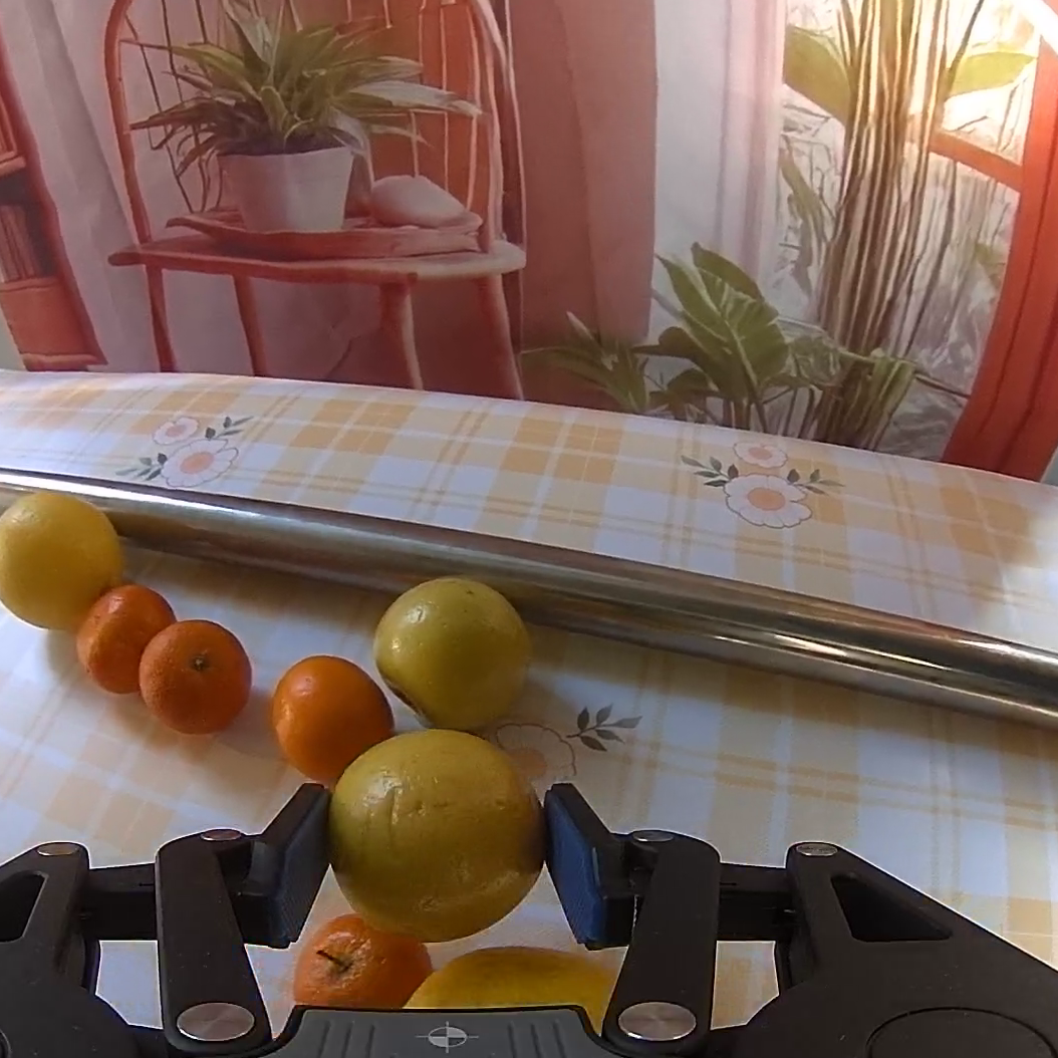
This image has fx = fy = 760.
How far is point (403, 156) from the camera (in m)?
0.54
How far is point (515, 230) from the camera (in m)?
0.57
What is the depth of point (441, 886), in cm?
11.8
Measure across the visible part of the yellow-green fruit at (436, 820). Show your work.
Real size ≈ 3.7 cm
Edges: (436, 730), (436, 941)
Size in the image = 941 − 730 = 211 px
